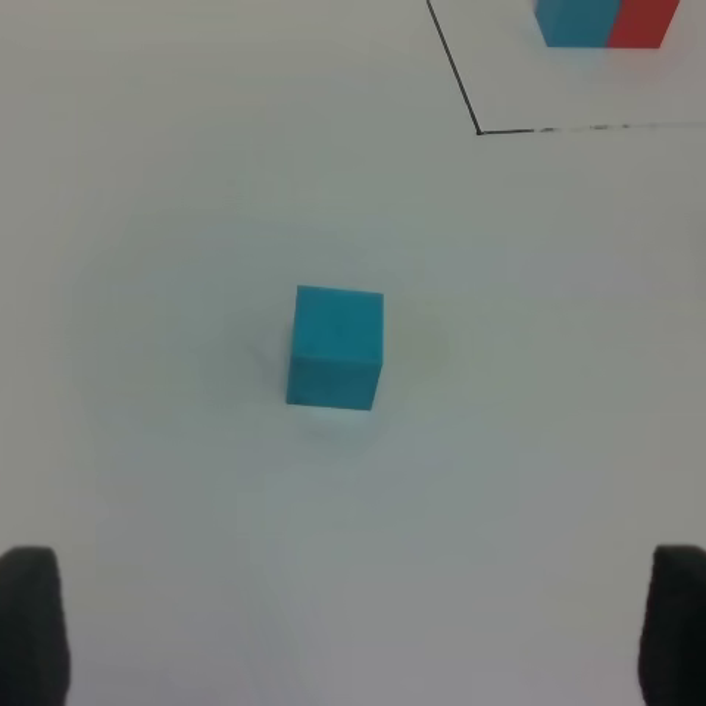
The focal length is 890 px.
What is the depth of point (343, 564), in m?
0.354
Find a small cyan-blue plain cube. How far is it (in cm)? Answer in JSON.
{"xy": [336, 366], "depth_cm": 36.5}
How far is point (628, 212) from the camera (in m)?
0.492
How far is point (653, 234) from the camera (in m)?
0.485
